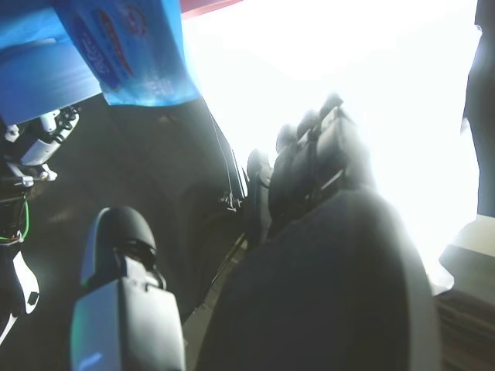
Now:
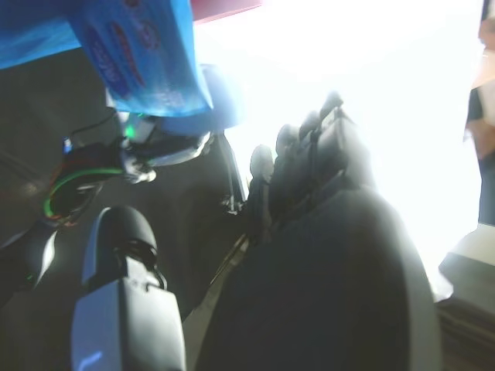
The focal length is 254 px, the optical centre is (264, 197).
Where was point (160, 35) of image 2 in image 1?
[147, 21]
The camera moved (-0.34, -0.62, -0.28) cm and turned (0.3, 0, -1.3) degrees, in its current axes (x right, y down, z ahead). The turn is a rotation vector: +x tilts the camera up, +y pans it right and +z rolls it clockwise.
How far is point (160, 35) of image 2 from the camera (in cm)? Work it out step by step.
Same point in image 1: (147, 21)
Lens distortion: small
Without the rotation = (147, 21) rotated by (-0.3, 0, 1.3) degrees = (151, 20)
Parallax in y = 20 - 35 = -15 px
Pixels from centre = 20 - 197 = -177 px
Depth = (focal length * move down - pixels from centre * move ahead) / parallax = (254 * (-0.62) - (-177) * (-0.28)) / (-15) = (-157.48 - 49.56) / (-15) = -207.04 / (-15) = 13.8 cm
